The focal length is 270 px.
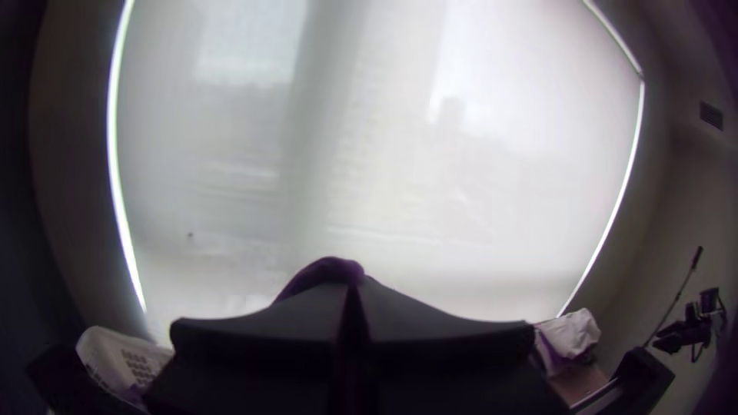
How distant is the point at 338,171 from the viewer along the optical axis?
1.881 ft

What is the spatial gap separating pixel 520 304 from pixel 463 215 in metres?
0.587

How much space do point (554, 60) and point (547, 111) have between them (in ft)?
0.553

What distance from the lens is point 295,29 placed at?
1.444 ft

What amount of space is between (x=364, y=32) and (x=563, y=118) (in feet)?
2.122

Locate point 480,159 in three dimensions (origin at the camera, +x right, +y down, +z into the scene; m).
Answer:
(0.326, -0.134, 0.603)

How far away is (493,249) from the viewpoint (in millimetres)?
728

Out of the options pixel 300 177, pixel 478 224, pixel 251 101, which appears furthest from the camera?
pixel 478 224

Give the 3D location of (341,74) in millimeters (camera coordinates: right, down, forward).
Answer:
(-18, -282, 492)

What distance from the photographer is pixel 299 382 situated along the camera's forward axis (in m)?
0.036

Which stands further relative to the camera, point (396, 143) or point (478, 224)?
point (478, 224)

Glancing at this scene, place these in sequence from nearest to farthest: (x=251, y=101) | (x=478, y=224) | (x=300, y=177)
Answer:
(x=251, y=101) < (x=300, y=177) < (x=478, y=224)

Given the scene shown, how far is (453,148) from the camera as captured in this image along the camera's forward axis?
1.917 feet

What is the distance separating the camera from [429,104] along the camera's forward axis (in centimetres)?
53.7

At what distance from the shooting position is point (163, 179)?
20.58 inches

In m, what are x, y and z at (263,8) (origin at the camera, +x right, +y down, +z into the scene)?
(-0.181, -0.426, 0.409)

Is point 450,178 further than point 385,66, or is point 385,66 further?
point 450,178

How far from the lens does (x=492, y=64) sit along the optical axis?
19.96 inches

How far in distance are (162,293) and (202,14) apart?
0.778 metres

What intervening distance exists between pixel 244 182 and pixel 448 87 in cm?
50.5

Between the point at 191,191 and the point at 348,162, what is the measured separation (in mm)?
375

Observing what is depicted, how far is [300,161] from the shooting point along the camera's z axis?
1.815 ft

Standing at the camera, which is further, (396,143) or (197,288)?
(197,288)
